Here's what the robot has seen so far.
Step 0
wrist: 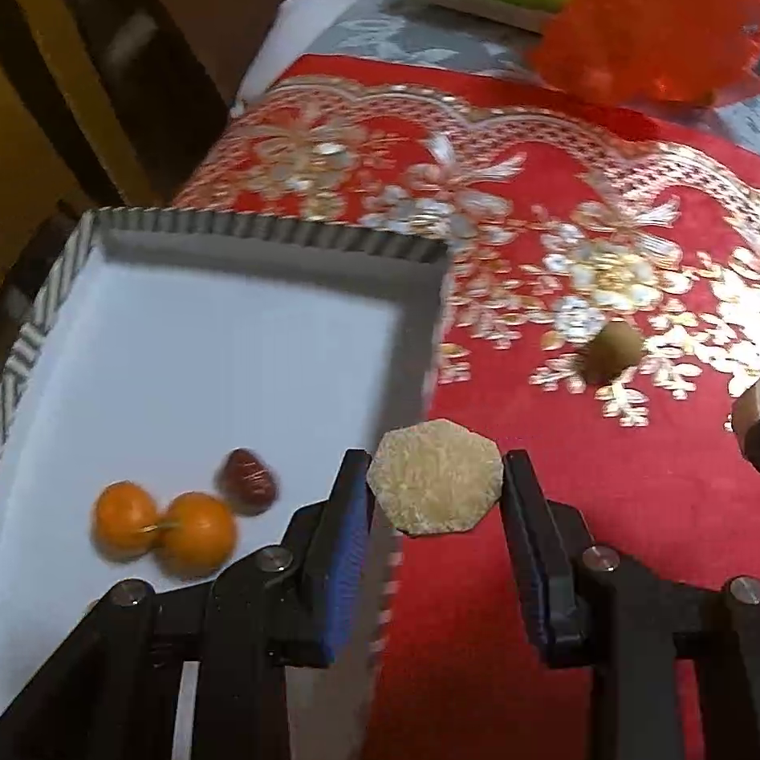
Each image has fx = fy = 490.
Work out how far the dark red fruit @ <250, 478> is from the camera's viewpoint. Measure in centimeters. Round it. Depth: 19 cm.
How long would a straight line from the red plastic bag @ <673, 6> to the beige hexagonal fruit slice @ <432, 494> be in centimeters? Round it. 34 cm or so.
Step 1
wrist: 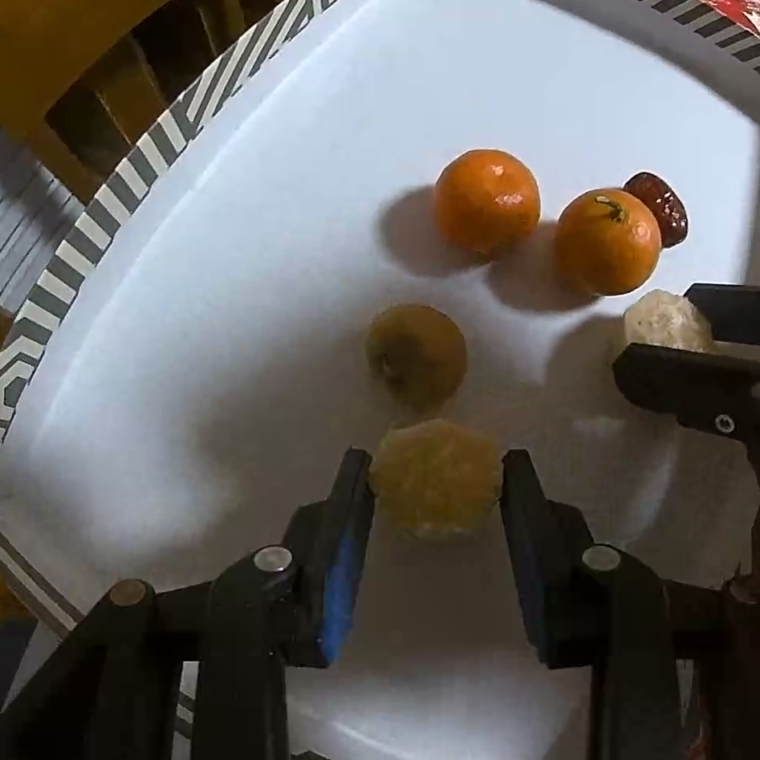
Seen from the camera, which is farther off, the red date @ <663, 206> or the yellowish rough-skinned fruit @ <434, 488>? The red date is the more distant one.
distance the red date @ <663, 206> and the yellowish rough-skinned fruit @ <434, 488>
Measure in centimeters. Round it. I'd say 12 cm.
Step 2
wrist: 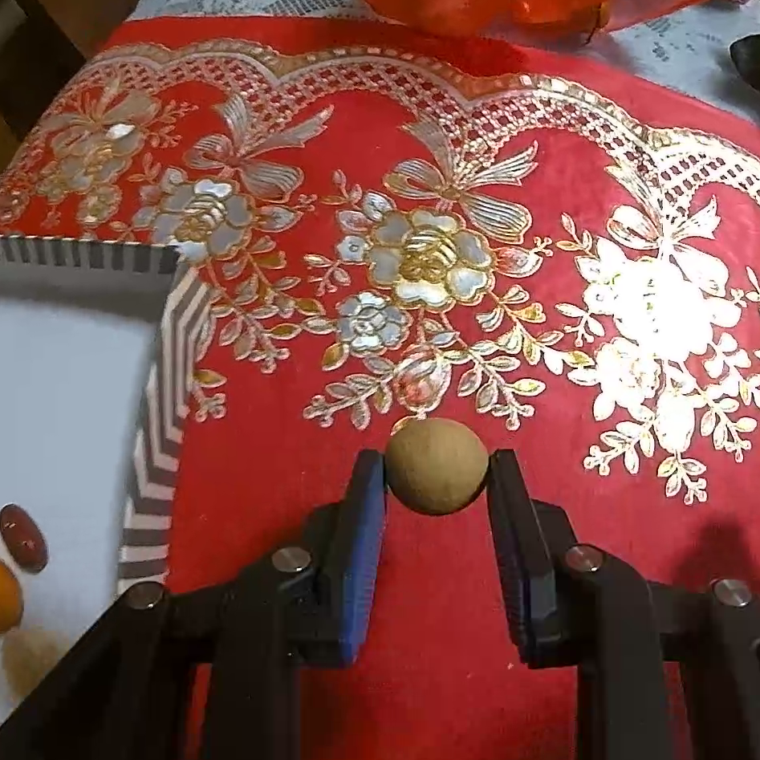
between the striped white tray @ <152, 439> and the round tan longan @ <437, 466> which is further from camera The striped white tray is more distant.
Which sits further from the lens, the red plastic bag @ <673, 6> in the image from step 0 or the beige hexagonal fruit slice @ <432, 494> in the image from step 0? The red plastic bag is further.
